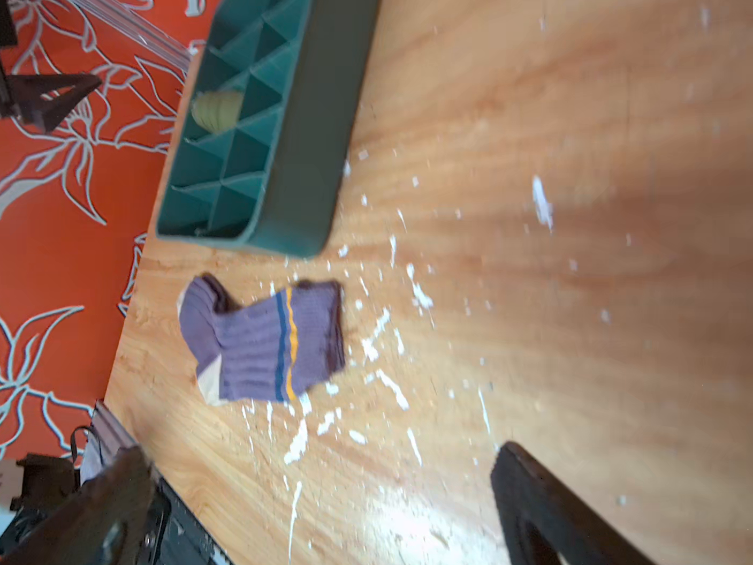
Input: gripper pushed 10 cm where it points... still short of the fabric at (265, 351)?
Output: Yes
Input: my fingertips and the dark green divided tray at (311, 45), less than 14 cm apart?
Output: No
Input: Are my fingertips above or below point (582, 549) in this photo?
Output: Above
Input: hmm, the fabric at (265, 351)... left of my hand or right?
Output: Left
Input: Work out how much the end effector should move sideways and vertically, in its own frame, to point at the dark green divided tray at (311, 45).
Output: 0.5 cm left, 10.0 cm up
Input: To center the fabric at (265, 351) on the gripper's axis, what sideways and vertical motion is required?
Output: 5.1 cm left, 14.3 cm down
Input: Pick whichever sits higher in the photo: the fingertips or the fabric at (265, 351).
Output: The fabric at (265, 351)
